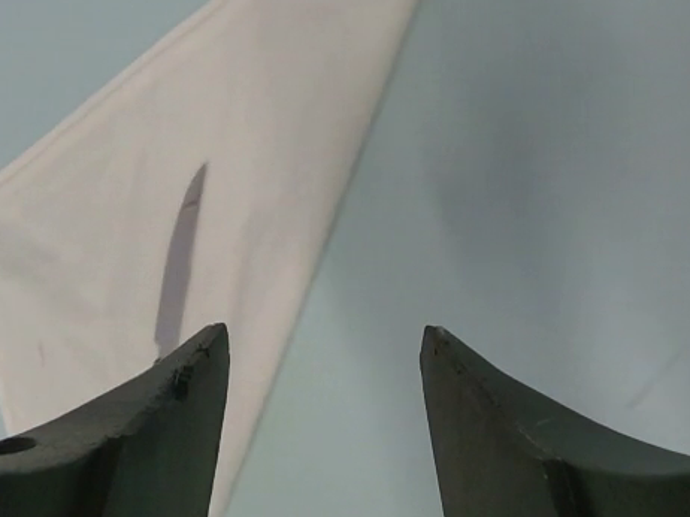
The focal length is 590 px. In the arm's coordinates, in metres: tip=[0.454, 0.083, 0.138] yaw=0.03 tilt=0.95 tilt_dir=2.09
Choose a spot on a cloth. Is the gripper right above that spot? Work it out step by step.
Cloth: at (257, 94)
Going straight down, the gripper lands at: (479, 289)
Gap right in the image ≈ -0.111 m
Gap up in the image ≈ 0.091 m
Image right, in the arm's axes = (cos(yaw), sin(yaw)) = (cos(0.03), sin(0.03)) = (1.000, 0.030)
Image up, in the arm's axes = (-sin(yaw), cos(yaw)) = (-0.030, 1.000)
Move = gap right × image right + gap up × image up = -0.111 × (1.000, 0.030) + 0.091 × (-0.030, 1.000) = (-0.114, 0.088) m
New position = tip + move = (0.454, 0.083) + (-0.114, 0.088) = (0.340, 0.171) m
Distance to move = √((-0.114)² + 0.088²) = 0.144 m
Lined up (within 0.02 m)? 0.144 ≥ 0.02, so no
